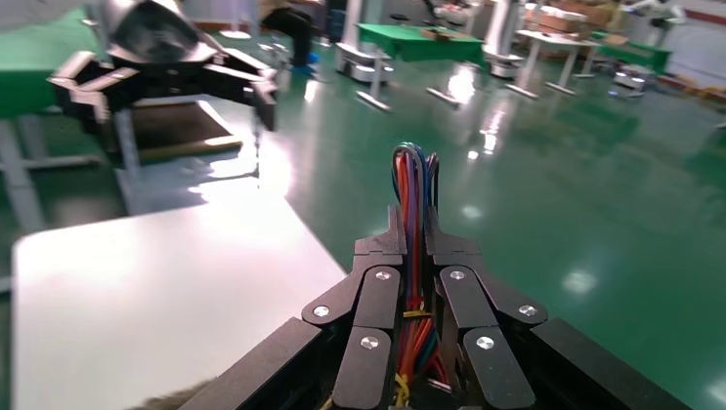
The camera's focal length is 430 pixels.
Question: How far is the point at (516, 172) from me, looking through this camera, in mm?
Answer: Maybe 3266 millimeters.

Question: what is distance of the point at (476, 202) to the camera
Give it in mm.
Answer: Estimated at 2818 millimeters.

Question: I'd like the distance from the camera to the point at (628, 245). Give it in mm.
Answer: Estimated at 2560 millimeters.

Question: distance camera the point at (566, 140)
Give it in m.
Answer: About 3.943 meters.

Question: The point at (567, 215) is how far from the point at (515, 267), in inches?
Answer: About 31.8 inches, straight-line.

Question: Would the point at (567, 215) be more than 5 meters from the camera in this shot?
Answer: no

